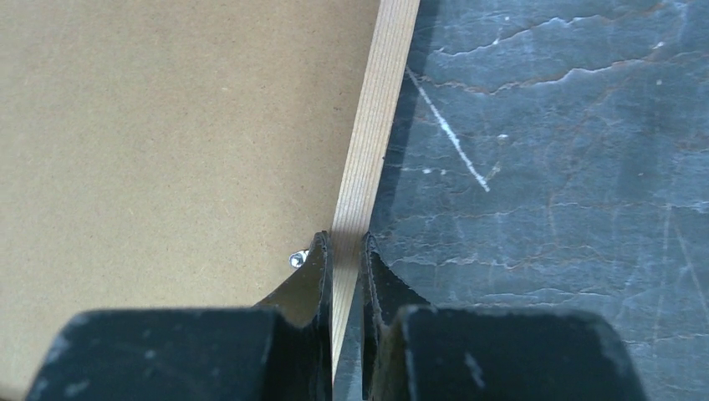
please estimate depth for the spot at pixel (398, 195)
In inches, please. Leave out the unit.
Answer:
6.4
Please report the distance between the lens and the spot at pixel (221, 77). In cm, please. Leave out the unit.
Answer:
15.3
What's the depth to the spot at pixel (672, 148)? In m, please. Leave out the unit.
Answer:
0.148
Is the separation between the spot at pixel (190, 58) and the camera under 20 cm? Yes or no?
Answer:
Yes.
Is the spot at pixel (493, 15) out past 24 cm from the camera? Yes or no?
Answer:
No.
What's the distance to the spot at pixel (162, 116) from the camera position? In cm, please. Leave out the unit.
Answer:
15.8
